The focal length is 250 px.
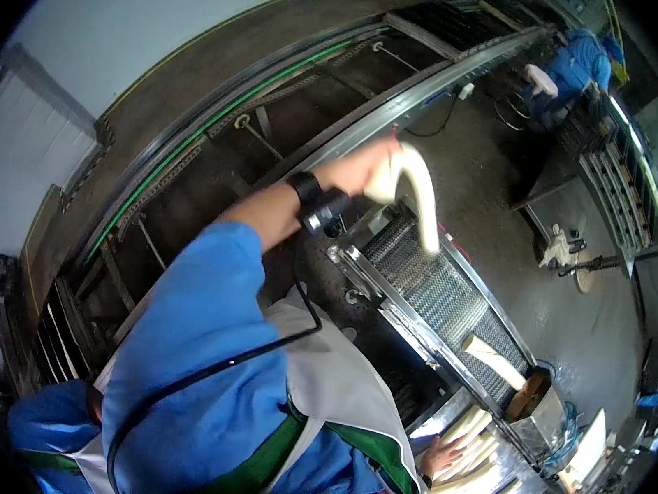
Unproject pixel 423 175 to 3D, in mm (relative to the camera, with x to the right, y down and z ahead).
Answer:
(190, -144, 473)

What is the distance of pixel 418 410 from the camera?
74.3 centimetres

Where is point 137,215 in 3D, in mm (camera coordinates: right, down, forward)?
(-724, -120, 748)

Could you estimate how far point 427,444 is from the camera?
0.51m

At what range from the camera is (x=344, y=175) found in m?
0.37

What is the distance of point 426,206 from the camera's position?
1.706ft

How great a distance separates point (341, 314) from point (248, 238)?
120.0 cm

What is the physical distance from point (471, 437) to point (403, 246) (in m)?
0.62

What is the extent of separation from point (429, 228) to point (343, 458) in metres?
0.50

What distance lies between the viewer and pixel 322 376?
9.06 inches

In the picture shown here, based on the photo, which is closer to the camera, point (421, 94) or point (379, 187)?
point (379, 187)

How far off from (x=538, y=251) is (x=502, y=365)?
1.43 meters

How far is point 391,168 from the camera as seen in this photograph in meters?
0.39

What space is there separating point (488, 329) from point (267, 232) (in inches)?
25.75

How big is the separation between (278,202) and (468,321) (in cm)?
58.3

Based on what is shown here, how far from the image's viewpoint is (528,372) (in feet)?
1.82

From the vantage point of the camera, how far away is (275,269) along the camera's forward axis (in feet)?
4.40

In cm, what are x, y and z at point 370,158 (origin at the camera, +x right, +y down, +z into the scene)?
(6.7, -14.2, 38.3)

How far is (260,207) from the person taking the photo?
31.6cm
